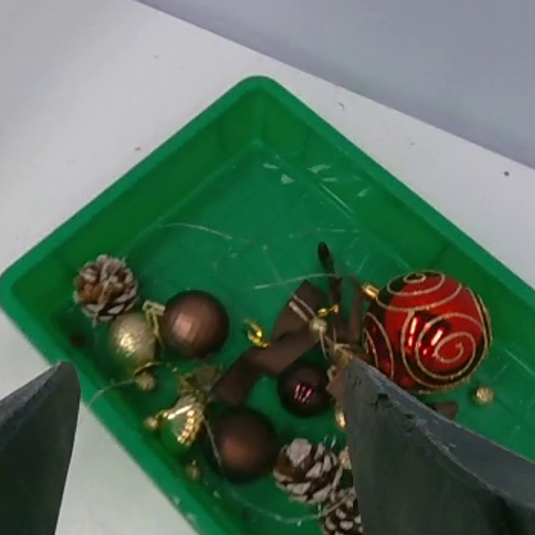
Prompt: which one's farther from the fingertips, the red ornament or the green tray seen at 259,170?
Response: green tray

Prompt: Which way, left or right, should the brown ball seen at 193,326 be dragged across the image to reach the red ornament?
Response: right

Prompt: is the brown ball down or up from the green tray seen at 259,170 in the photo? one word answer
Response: down

